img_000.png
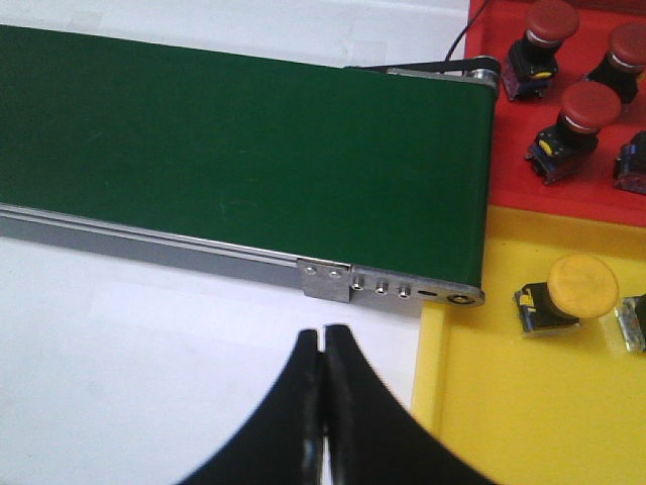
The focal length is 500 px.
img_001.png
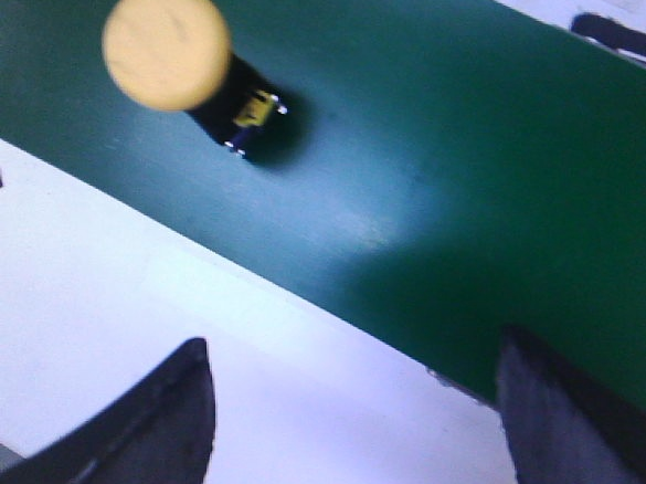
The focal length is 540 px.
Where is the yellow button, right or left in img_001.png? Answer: left
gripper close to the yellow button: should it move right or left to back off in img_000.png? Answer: left
